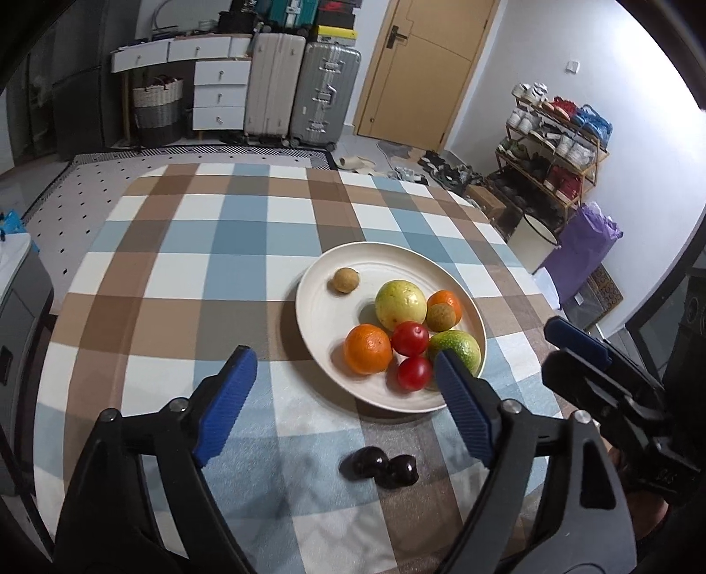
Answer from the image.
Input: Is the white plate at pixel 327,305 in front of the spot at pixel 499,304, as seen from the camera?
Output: yes
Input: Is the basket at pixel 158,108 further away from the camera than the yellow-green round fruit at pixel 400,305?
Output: yes
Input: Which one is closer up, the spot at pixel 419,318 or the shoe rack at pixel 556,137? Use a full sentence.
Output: In the comparison between the spot at pixel 419,318 and the shoe rack at pixel 556,137, the closer to the camera is the spot at pixel 419,318.
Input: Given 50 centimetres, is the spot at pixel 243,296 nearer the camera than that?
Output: yes
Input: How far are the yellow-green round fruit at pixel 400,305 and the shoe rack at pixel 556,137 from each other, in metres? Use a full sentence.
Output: The distance of the yellow-green round fruit at pixel 400,305 from the shoe rack at pixel 556,137 is about 1.560 metres.
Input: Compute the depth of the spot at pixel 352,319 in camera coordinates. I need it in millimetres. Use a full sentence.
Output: The spot at pixel 352,319 is at a depth of 260 millimetres.
